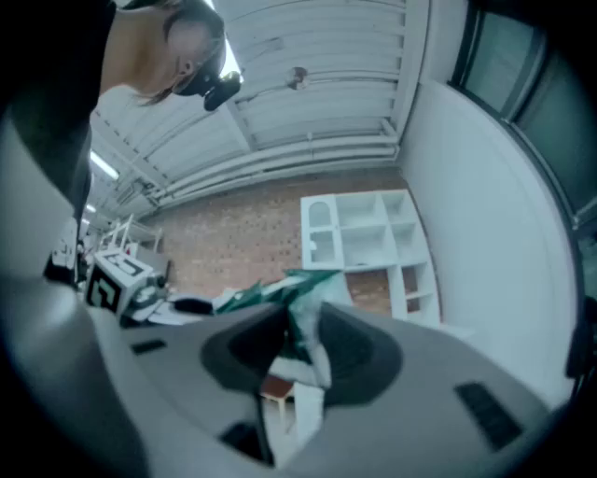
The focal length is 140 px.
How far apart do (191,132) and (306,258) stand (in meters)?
2.118

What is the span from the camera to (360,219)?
4.319 ft

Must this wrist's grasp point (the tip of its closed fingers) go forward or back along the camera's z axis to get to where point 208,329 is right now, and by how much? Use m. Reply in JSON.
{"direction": "back", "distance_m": 0.055}

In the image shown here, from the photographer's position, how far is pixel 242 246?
152.4 centimetres

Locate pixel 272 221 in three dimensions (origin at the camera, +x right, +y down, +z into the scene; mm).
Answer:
(-328, -176, 1571)

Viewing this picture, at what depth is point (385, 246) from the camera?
1075 millimetres

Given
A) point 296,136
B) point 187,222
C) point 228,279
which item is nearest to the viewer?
point 228,279

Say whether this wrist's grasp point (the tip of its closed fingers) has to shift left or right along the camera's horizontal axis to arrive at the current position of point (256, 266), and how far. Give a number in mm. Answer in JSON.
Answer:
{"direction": "left", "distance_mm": 460}

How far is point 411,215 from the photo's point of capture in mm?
1032

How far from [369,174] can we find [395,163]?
1.504 ft

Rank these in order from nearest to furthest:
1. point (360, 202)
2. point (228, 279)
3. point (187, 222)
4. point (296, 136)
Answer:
point (360, 202) → point (228, 279) → point (296, 136) → point (187, 222)

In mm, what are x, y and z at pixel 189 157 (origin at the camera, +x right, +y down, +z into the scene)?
(-1697, -1212, 1632)

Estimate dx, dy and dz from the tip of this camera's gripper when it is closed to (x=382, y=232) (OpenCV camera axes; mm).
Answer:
(699, -89, 997)

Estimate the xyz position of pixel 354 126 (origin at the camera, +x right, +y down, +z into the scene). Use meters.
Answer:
(0.650, -1.379, 1.429)

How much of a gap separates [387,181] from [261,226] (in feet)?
5.294

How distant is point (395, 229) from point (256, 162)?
1704mm

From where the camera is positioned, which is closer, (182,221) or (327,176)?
(327,176)

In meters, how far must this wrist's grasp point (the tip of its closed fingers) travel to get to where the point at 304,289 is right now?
0.016

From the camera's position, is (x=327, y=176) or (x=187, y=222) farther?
(x=187, y=222)

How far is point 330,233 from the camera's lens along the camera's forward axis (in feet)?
3.501

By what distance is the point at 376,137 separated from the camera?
3.896 ft

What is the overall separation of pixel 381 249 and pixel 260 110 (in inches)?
76.15

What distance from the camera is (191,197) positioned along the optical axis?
2028 mm

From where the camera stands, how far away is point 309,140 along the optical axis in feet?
4.266

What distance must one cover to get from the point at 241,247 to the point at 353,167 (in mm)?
1706

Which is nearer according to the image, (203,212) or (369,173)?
(369,173)

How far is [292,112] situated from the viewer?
1281 mm
